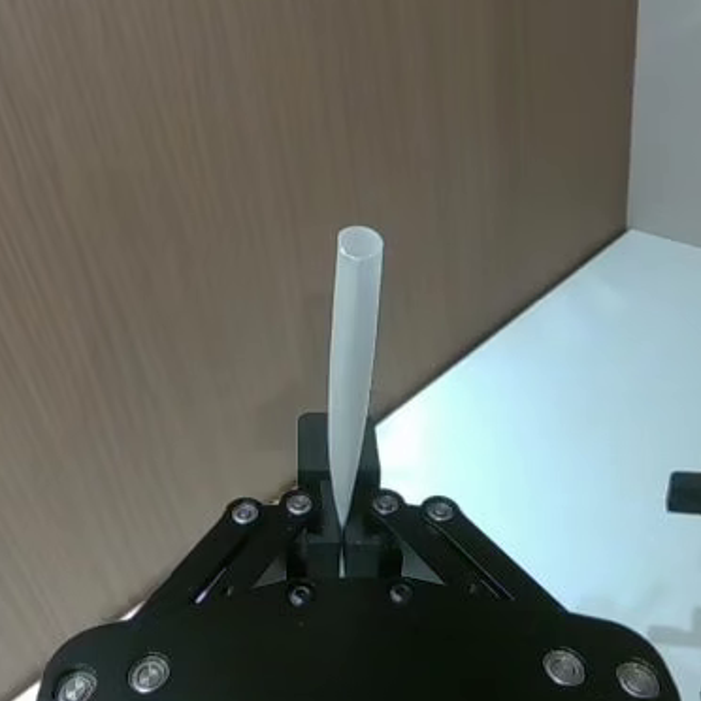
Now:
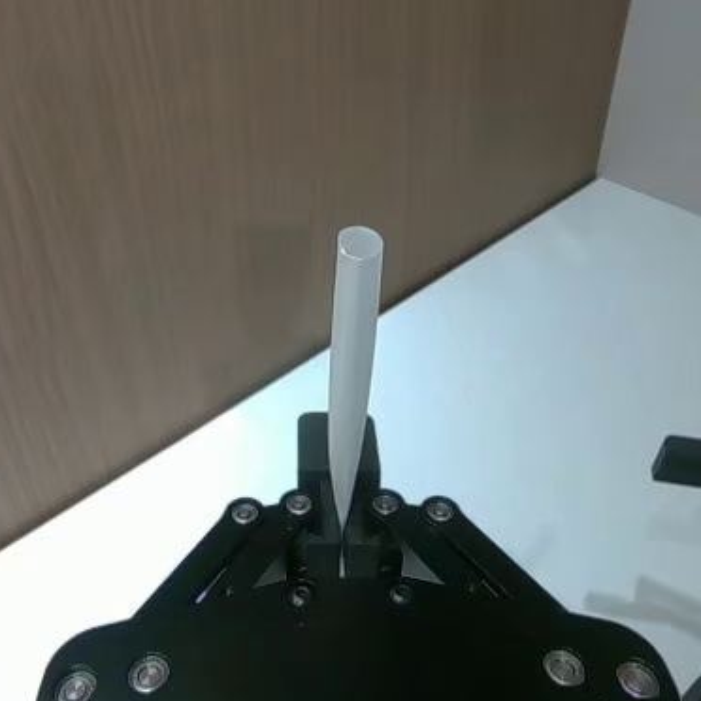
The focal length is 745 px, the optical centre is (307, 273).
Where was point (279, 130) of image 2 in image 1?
[323, 229]
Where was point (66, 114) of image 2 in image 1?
[145, 241]
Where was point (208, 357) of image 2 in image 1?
[279, 431]
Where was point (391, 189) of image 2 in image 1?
[429, 264]
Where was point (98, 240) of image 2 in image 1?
[178, 340]
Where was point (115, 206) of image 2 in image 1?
[190, 310]
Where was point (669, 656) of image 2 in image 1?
out of view
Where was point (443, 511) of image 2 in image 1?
on the gripper
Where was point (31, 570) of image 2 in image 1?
hidden
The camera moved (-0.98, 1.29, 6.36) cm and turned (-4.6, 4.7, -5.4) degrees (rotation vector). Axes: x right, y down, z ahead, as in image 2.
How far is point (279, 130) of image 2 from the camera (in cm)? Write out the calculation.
Match in image 1: (323, 229)
Lens distortion: small
Corrected for the turn = (323, 229) rotated by (4.6, -4.7, 5.4) degrees = (269, 167)
Shift in y = 167 − 130 = 37 px
Pixels from centre = 167 − 273 = -106 px
Depth = (focal length × move down − pixels from centre × move ahead) ÷ shift = (745 × 1.29 − (-106) × 6.36) ÷ 37 = (961.05 − (-674.16)) ÷ 37 = 1635.21 ÷ 37 = 44.2 cm
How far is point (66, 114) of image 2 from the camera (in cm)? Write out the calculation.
Match in image 1: (145, 241)
Lens distortion: small
Corrected for the turn = (145, 241) rotated by (4.6, -4.7, 5.4) degrees = (85, 161)
Shift in y = 161 − 114 = 47 px
Pixels from centre = 161 − 273 = -112 px
Depth = (focal length × move down − pixels from centre × move ahead) ÷ shift = (745 × 1.29 − (-112) × 6.36) ÷ 47 = (961.05 − (-712.32)) ÷ 47 = 1673.37 ÷ 47 = 35.6 cm
